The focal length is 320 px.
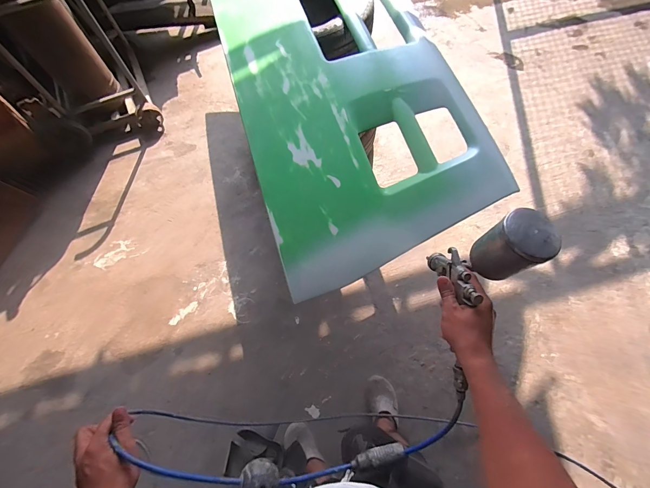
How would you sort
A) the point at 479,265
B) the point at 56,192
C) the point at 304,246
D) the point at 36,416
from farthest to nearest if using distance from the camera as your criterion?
the point at 56,192 > the point at 36,416 > the point at 304,246 > the point at 479,265

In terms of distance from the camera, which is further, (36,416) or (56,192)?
(56,192)

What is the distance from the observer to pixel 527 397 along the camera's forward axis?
1.269 metres

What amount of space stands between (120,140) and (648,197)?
9.332ft

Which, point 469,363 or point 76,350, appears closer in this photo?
point 469,363

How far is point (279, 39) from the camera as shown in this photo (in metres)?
1.056

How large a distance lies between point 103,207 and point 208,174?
1.766ft

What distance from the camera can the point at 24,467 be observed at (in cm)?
116.8

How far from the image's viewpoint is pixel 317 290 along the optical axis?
798mm

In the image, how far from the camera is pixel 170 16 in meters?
2.121

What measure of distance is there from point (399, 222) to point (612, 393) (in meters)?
1.219

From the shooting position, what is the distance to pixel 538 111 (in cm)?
185.5

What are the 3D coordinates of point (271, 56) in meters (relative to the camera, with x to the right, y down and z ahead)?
(-0.173, -0.599, 1.024)

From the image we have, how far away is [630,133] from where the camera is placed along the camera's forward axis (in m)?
1.807

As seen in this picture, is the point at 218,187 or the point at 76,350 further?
the point at 218,187

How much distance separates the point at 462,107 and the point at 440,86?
0.092 m

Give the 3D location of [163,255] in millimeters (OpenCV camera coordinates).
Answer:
(-776, 53, 1536)

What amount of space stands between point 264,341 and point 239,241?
1.632ft

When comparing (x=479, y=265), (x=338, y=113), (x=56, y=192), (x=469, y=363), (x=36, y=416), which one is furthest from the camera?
(x=56, y=192)

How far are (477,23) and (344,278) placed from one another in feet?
7.663

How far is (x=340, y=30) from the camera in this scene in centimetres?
110.7

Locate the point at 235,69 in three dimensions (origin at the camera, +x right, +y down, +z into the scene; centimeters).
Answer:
(-28.4, -55.5, 101.9)

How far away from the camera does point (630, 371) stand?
1.328 metres
